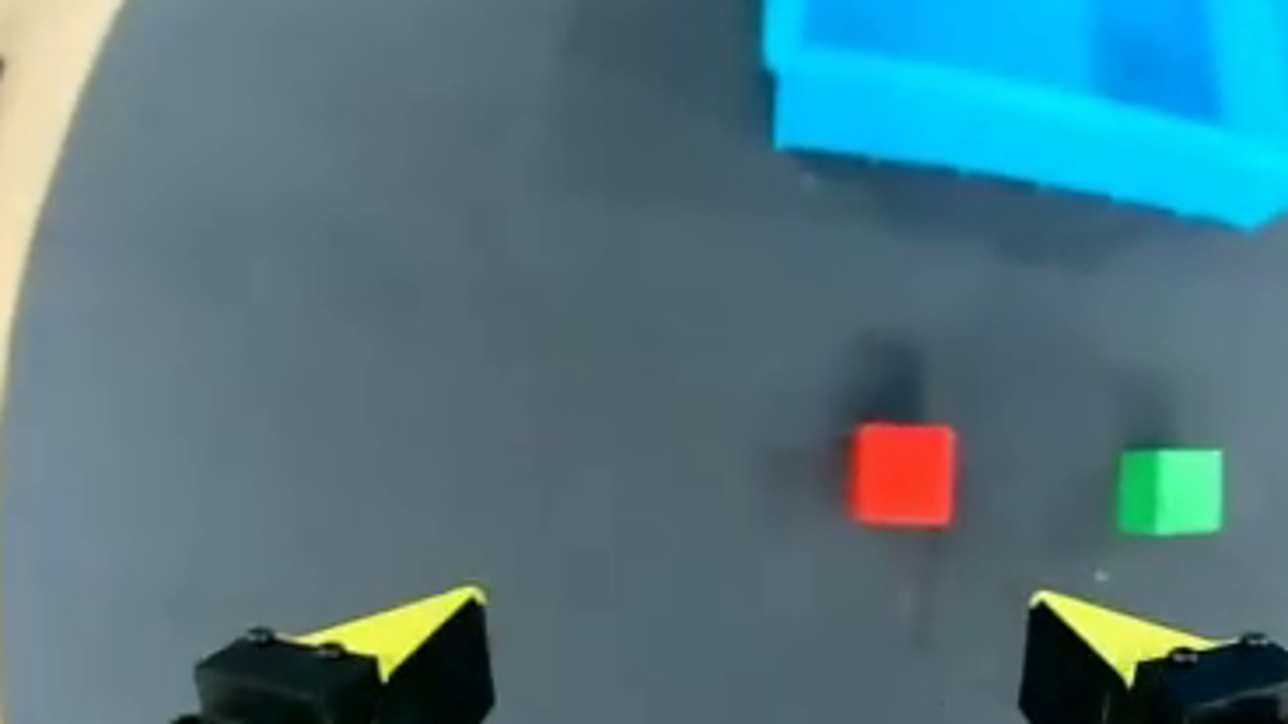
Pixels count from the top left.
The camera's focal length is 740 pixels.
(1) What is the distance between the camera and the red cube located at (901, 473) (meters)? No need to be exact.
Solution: 0.23 m
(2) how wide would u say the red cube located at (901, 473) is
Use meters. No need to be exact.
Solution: 0.04 m
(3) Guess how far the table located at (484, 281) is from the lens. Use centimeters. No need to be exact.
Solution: 26 cm
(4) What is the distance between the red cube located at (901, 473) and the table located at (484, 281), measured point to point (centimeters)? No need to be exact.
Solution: 17 cm
